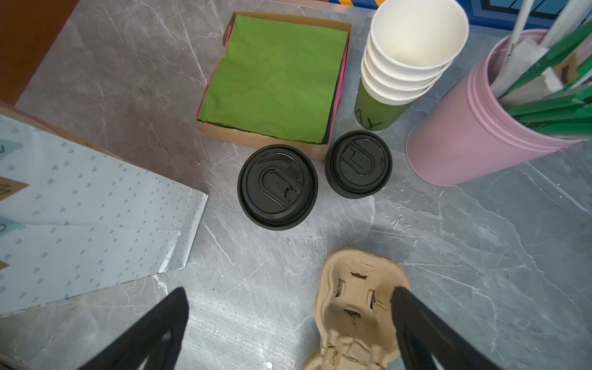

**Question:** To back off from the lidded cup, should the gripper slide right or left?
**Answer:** Right.

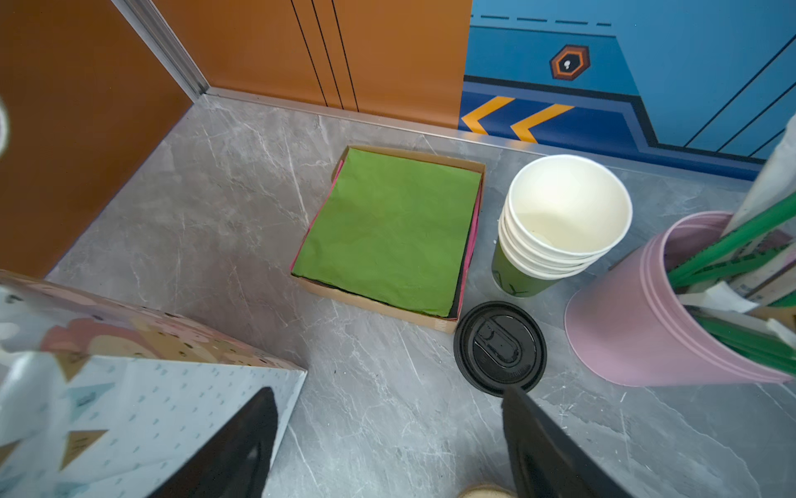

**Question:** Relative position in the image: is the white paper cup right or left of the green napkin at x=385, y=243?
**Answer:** Right.

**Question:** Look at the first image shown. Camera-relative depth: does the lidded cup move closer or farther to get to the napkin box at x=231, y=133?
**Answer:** Farther.

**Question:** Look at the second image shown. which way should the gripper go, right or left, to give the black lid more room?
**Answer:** Left.

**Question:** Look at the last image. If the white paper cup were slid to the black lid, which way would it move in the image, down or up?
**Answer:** Down.

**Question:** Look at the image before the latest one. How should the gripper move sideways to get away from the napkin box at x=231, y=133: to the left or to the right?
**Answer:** Right.

